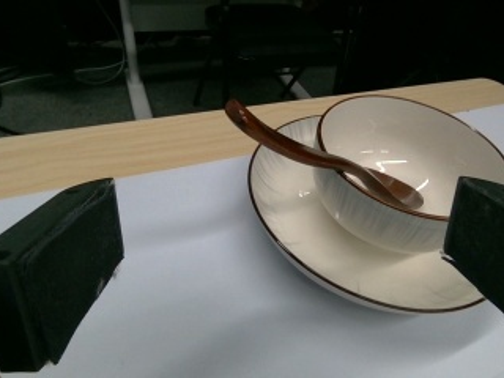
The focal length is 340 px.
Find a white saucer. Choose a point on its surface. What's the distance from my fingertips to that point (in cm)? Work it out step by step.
Where the fingertips would meet: pixel (291, 195), depth ≈ 11.2 cm
White saucer: pixel (397, 282), depth ≈ 21.1 cm
Ahead = object depth − fingertip depth = 21.1 − 11.2 = 9.9 cm
Right of the fingertips ≈ 7.5 cm
Down from the fingertips ≈ 5.6 cm
Distance = √(ahead² + right² + down²) = √(9.9² + 7.5² + 5.6²) = 13.6 cm
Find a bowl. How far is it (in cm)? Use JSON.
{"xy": [397, 136], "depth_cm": 24.4}
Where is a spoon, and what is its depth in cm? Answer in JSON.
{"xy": [385, 188], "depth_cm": 19.1}
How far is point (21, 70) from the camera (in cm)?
143.6
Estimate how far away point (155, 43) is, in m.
1.801
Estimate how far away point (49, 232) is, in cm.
6.5
